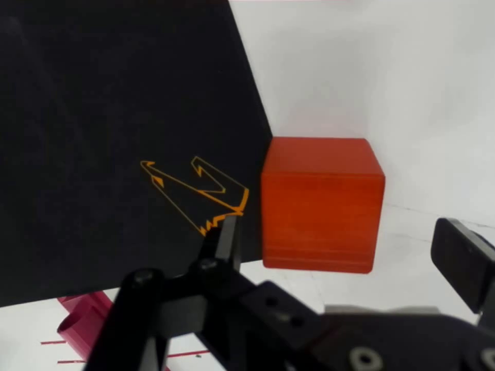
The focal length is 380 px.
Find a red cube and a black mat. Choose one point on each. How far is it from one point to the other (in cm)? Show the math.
Red cube: pixel (322, 221), depth: about 16.3 cm
Black mat: pixel (96, 129), depth: about 21.9 cm
Gap in the image plane: about 13.3 cm
Depth gap = 21.9 - 16.3 = 5.6 cm
Distance = sqrt(gap in the image plane^2 + depth gap^2) = sqrt(13.3^2 + 5.6^2) = 14.4 cm
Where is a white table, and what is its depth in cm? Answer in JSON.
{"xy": [482, 103], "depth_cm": 18.7}
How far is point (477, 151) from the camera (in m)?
0.198
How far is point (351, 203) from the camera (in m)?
0.157
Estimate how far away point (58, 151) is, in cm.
22.9
